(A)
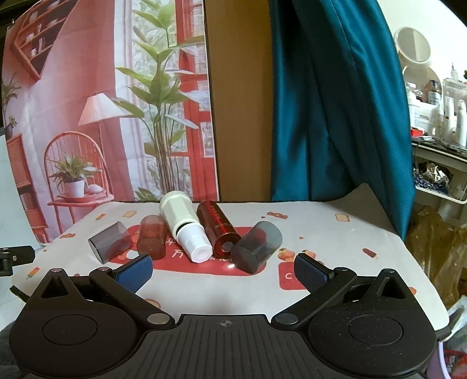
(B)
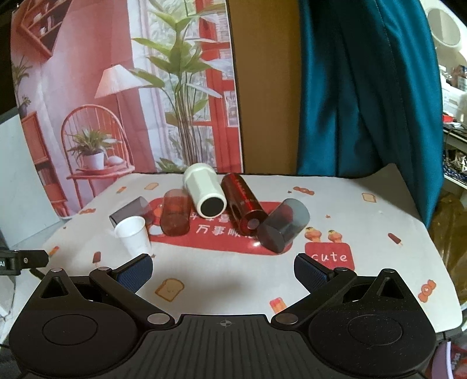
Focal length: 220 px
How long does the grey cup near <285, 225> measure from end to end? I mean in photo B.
Best guess, 0.112 metres.
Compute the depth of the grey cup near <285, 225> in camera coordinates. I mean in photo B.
I'd estimate 0.376 metres.
